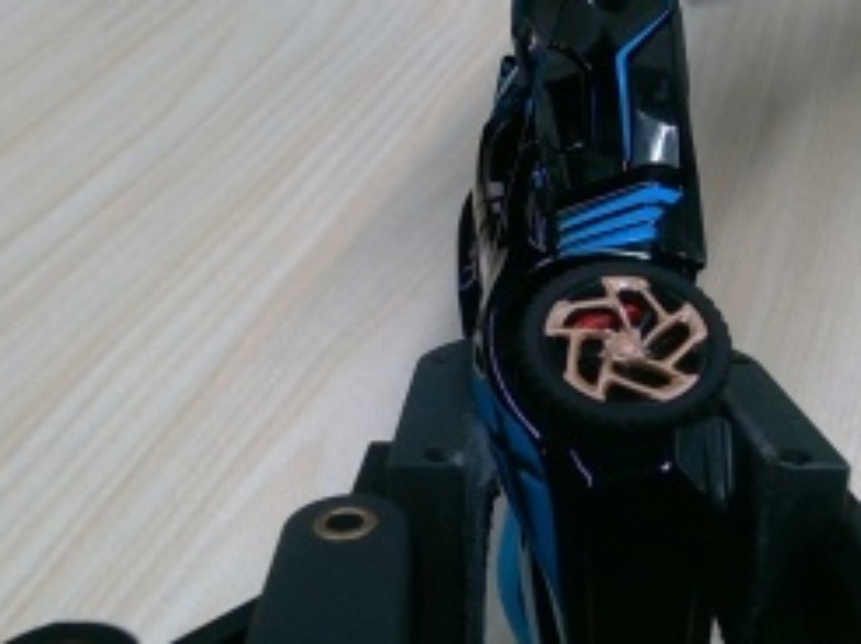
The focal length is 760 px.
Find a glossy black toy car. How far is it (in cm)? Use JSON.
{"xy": [593, 323], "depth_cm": 7.0}
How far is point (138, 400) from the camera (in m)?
0.162
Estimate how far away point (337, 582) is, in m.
0.062
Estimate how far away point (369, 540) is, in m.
0.068
